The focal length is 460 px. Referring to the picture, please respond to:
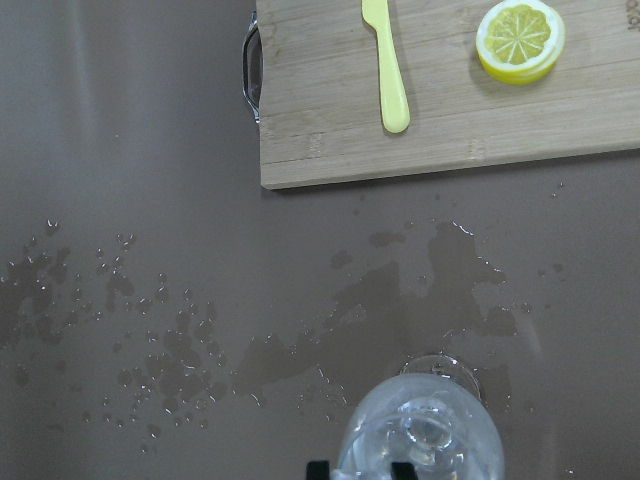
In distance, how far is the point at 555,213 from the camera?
0.360 meters

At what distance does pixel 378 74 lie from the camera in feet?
1.306

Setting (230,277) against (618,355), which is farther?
(230,277)

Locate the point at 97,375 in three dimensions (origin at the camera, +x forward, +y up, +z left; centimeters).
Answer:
(46.0, -13.7, 22.3)

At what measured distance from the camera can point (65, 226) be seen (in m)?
0.493

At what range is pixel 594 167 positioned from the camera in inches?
14.02

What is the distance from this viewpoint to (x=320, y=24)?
41.9 cm

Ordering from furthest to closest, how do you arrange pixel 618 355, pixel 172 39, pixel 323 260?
pixel 172 39 > pixel 323 260 > pixel 618 355

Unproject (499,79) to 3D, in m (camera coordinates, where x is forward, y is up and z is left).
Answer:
(0.365, 0.126, -0.141)

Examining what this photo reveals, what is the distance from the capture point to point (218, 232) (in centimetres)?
44.2

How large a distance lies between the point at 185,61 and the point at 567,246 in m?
0.396

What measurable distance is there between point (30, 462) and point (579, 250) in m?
0.554

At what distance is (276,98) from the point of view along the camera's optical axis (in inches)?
16.65

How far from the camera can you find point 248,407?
41.2 centimetres

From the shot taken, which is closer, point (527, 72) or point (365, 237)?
point (527, 72)

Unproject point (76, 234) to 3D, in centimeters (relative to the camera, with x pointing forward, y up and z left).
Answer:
(48.7, 0.4, 25.8)

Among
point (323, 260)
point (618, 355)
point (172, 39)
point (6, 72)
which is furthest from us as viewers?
point (6, 72)

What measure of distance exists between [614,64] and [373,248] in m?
0.230

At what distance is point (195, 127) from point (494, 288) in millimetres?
317

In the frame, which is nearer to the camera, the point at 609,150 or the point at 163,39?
the point at 609,150

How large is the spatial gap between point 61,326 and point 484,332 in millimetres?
415

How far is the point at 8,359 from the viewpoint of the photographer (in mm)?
494

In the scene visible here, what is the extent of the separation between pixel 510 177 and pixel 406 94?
0.359 ft
